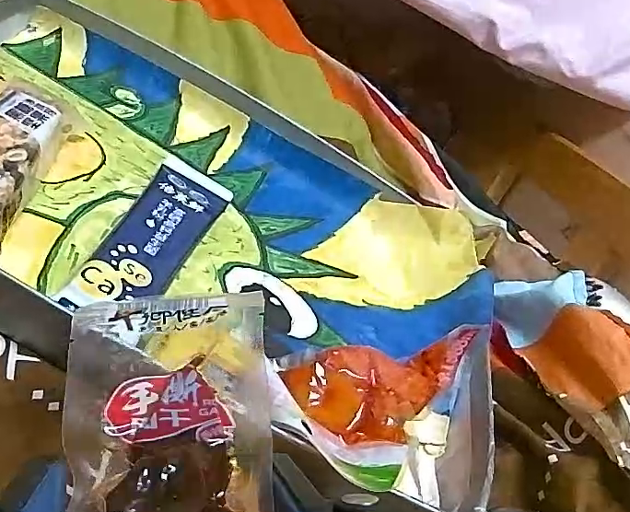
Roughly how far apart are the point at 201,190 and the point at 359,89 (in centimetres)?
24.9

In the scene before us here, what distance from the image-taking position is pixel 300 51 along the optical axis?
1.744 feet

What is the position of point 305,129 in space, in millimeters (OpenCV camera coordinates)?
(-5, -84, 456)

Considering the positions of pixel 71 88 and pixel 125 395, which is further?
pixel 71 88

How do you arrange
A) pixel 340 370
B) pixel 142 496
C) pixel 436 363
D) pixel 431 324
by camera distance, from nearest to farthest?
pixel 142 496
pixel 340 370
pixel 436 363
pixel 431 324

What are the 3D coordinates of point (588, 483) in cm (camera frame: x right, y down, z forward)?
(13.0, 10.0, 28.7)

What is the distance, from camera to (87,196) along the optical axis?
0.34 m

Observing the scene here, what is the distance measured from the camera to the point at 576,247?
23.42 inches

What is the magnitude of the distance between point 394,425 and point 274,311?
10.3 cm

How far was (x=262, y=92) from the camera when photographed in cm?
48.3

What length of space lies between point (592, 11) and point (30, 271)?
1.858ft

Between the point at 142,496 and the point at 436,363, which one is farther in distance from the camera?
the point at 436,363

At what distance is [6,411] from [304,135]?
0.959 feet

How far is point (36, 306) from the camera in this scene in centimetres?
24.1

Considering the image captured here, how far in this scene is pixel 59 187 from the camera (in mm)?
335

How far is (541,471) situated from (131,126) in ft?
1.01

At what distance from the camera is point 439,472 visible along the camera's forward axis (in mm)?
311

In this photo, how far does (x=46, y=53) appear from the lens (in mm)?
427

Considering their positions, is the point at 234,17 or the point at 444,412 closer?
the point at 444,412

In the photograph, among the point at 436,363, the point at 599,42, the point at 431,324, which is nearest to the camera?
the point at 436,363

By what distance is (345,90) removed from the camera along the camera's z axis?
57.2cm

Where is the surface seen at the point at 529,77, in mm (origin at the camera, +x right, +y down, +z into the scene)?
(243, -196, 722)

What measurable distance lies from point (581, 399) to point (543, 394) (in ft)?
0.13
